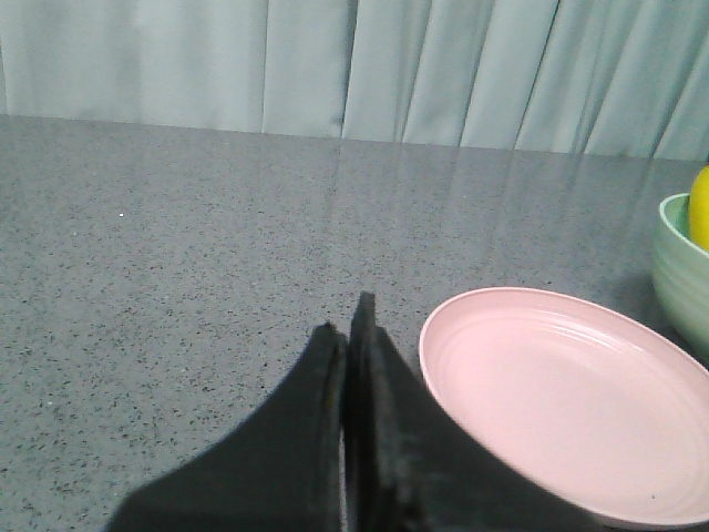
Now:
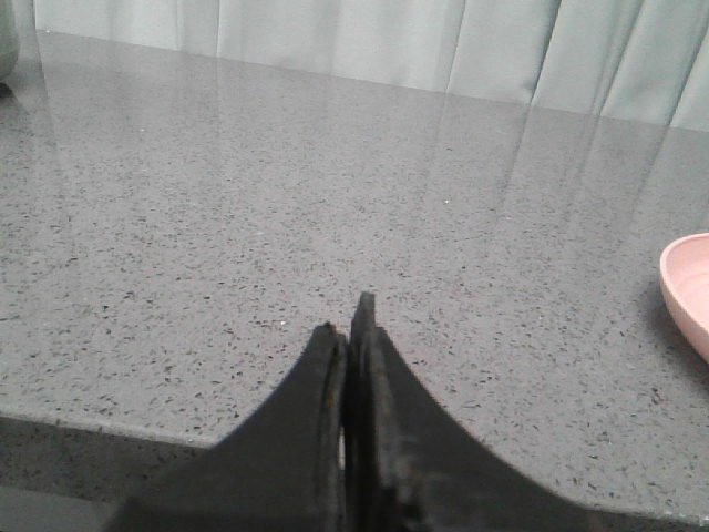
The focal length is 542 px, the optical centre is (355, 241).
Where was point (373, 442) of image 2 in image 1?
on the gripper
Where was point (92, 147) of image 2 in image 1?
out of view
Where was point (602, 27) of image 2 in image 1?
[392, 65]
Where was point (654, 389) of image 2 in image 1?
hidden
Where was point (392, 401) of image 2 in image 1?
on the gripper
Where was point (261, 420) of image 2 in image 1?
on the gripper
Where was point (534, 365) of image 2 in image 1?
hidden
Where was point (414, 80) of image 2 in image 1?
[229, 121]
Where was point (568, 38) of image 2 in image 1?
[365, 76]
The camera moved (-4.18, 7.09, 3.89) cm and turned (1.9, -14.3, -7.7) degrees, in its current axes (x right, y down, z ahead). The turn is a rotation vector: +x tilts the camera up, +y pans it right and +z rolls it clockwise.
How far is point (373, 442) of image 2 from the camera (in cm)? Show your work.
Same point in image 1: it moves with the camera, so can't triangulate
Depth by eye ≈ 8.0 cm
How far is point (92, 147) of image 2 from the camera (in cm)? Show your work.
Same point in image 1: out of view, so can't triangulate
Depth by eye ≈ 40.0 cm
